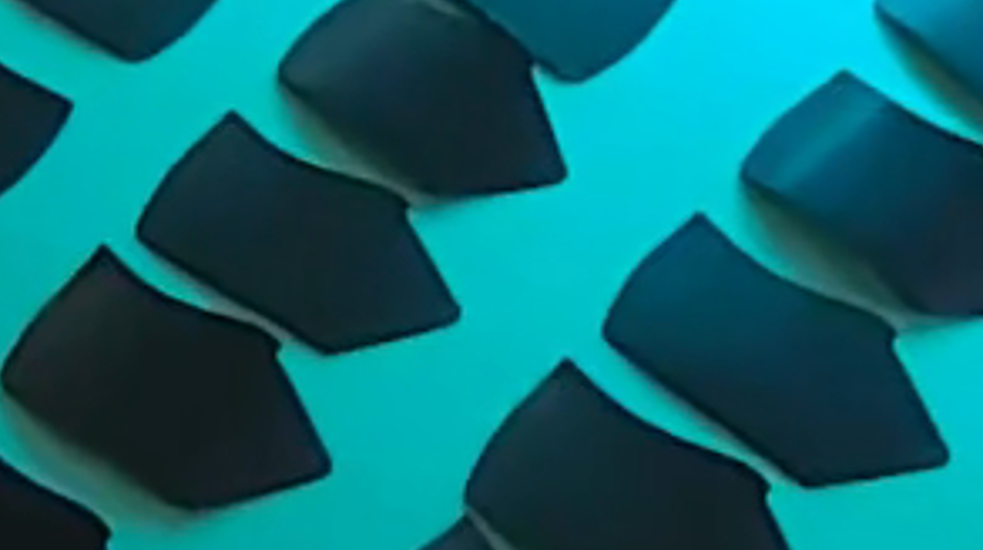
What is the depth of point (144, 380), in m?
0.702
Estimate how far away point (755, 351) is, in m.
0.722
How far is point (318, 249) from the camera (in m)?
0.752
